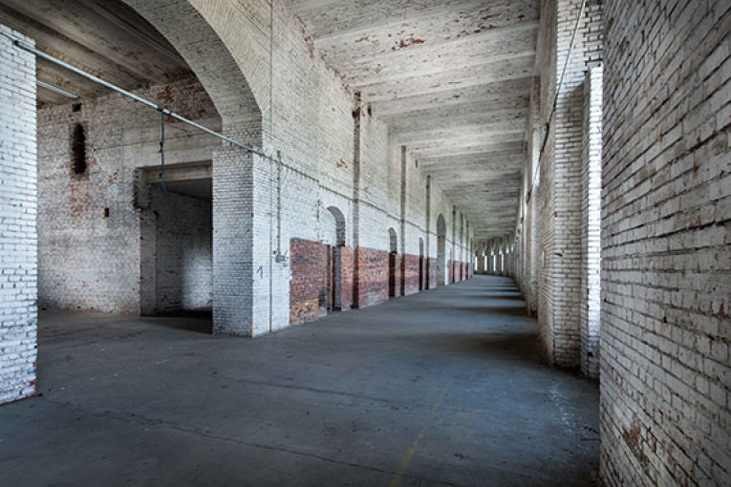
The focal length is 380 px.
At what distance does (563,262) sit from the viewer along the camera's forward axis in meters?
5.07

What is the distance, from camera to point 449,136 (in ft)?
48.8

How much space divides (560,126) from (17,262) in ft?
21.4

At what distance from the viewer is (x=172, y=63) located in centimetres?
829

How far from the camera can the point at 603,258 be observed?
266cm

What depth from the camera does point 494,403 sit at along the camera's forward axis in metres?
3.79

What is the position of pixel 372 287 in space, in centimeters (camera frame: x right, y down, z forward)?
(22, 146, 1237)

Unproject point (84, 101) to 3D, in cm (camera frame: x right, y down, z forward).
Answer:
(-727, -367, 977)

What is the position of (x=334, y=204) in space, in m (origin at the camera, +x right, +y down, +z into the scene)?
(-0.83, -1.05, 10.20)

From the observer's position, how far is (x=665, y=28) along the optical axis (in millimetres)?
1735

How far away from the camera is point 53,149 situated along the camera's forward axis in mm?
10156

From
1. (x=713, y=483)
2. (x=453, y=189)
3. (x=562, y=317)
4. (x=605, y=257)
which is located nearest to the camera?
(x=713, y=483)

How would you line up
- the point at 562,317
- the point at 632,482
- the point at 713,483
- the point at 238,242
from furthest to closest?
the point at 238,242 > the point at 562,317 > the point at 632,482 > the point at 713,483

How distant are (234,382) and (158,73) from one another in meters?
7.67

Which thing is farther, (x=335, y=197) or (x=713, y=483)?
(x=335, y=197)

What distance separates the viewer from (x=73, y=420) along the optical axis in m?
3.38

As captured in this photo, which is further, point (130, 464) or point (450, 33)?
point (450, 33)

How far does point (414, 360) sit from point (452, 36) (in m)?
7.29

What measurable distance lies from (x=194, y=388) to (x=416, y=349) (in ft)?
10.9

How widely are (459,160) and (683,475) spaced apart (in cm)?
1757

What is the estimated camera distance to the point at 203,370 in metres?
4.86

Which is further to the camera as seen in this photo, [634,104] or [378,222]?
[378,222]

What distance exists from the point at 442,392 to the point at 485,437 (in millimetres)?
1047
